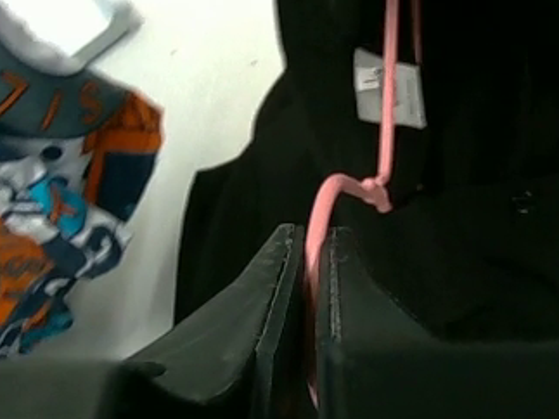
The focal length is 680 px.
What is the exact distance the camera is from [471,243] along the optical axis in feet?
1.10

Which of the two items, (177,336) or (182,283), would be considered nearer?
(177,336)

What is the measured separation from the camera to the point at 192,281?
0.44 meters

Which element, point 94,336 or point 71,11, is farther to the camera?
point 71,11

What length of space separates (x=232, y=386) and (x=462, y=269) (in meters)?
0.28

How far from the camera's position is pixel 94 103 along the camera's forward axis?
32.1 cm

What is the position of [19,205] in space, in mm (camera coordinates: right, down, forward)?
(-109, -2, 297)

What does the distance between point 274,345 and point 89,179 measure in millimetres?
263

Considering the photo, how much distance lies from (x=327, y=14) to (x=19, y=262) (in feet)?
0.65

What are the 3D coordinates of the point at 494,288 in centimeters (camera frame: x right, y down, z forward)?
(10.7, 3.9, 33.1)

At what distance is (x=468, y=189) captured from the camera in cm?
33.5

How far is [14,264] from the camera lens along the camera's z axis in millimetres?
339

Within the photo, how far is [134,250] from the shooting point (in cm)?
47.0

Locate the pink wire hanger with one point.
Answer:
(388, 89)

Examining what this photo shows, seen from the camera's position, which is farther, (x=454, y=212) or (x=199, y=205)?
(x=199, y=205)

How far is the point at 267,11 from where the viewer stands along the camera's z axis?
0.48 metres

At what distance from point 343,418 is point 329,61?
214 millimetres

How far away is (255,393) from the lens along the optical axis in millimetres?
84

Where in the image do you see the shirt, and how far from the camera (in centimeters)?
(525, 258), 32.9 centimeters
